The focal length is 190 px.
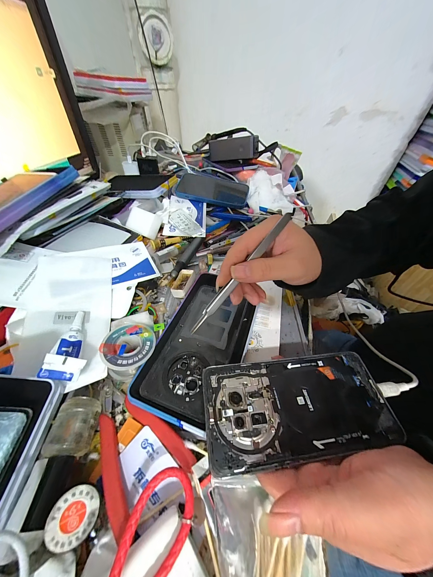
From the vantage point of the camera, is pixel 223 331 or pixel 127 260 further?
pixel 127 260

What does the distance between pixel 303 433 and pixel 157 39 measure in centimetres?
103.7

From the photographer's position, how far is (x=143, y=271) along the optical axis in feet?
0.97

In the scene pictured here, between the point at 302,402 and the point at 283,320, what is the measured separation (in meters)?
0.12

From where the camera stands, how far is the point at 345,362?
0.19 metres

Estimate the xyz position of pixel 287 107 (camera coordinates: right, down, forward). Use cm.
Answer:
(29.0, -73.9, 78.8)

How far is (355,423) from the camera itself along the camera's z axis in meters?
0.16

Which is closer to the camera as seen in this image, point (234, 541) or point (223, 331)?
point (234, 541)

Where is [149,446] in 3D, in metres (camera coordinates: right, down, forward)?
(-0.059, 0.138, 0.168)

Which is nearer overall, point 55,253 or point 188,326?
point 188,326

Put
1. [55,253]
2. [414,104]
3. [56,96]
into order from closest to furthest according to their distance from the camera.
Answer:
1. [55,253]
2. [56,96]
3. [414,104]

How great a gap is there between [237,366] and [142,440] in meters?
0.10

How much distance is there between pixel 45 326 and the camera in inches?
8.59

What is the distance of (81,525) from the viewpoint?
0.13 metres

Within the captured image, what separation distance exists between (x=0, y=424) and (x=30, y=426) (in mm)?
18

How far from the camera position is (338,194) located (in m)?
0.96

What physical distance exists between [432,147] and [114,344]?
3.689 ft

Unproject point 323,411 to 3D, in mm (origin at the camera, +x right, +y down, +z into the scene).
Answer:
(90, 103, 161)

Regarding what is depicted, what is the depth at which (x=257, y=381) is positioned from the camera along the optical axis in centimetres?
17.4

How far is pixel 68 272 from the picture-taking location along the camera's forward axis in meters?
0.26

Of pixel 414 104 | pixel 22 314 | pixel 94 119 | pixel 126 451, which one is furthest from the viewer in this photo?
pixel 414 104

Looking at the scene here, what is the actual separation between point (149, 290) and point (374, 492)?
0.29 metres

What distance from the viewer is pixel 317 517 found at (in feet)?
0.34
